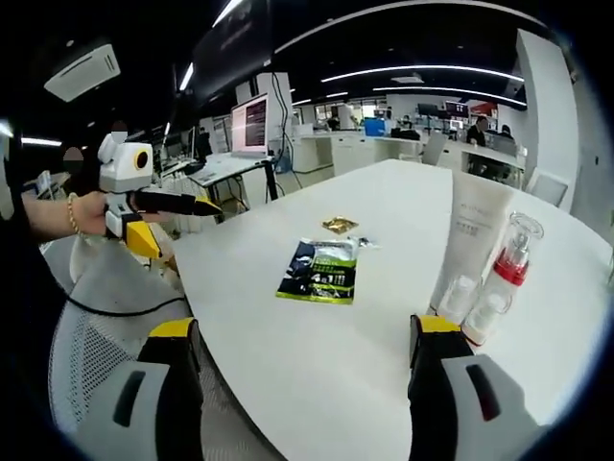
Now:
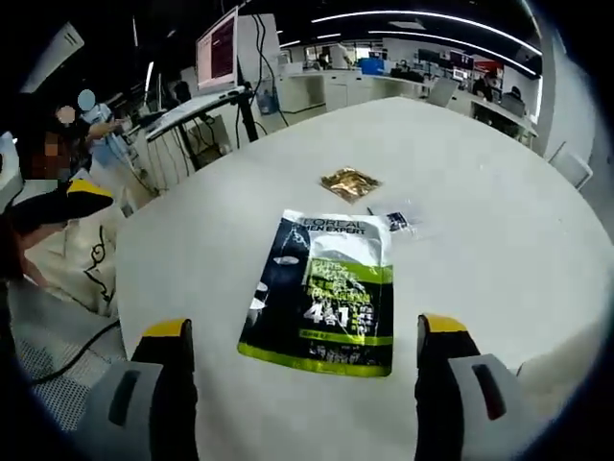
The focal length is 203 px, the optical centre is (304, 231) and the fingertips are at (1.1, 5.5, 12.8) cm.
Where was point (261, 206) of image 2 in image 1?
[286, 236]
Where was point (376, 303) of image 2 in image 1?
[347, 274]
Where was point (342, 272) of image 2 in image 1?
[331, 262]
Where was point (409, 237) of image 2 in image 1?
[368, 249]
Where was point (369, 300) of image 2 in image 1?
[344, 273]
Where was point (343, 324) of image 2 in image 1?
[330, 281]
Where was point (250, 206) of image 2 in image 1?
[280, 236]
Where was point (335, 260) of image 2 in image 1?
[327, 258]
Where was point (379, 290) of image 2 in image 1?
[349, 269]
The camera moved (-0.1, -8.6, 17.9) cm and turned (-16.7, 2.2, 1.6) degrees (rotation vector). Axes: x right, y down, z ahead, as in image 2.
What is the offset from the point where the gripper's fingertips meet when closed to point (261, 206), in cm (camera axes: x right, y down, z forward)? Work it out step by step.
In image 1: (286, 236)
Lens distortion: small
With the camera's turn undone = (286, 236) rotated by (16.7, -2.2, -1.6) degrees = (277, 176)
Disparity in y = 176 - 206 = -30 px
Pixels from centre = 176 - 231 = -55 px
Depth = (focal length × move down - pixels from centre × move ahead) / disparity = (203 × (-8.6) - (-55) × 17.9) / (-30) = (-1745.8 - (-984.5)) / (-30) = -761.3 / (-30) = 25.4 cm
Right of the camera = (x - centre x) × depth / focal length = (261 - 304) × 25.4 / 203 = -5.4 cm
Down from the camera = (y - centre y) × depth / focal length = (206 - 231) × 25.4 / 203 = -3.1 cm
Offset = (right, down, depth) - fingertips = (-5.4, -3.1, 25.4) - (1.1, 5.5, 12.8) = (-6.5, -8.6, 12.6) cm
Would closing now pinch that exact spot? no
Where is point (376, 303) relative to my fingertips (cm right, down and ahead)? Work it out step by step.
In image 1: (347, 274)
Lens distortion: small
With the camera's turn undone = (347, 274) rotated by (16.7, -2.2, -1.6) degrees = (339, 213)
Disparity in y = 213 - 303 = -90 px
Pixels from centre = 213 - 231 = -18 px
Depth = (focal length × move down - pixels from centre × move ahead) / disparity = (203 × (-8.6) - (-18) × 17.9) / (-90) = (-1745.8 - (-322.2)) / (-90) = -1423.6 / (-90) = 15.8 cm
Right of the camera ≈ 6.2 cm
Down from the camera ≈ 6.2 cm
Offset = (right, down, depth) - fingertips = (6.2, 6.2, 15.8) - (1.1, 5.5, 12.8) = (5.1, 0.7, 3.0) cm
Would closing now pinch that exact spot? no
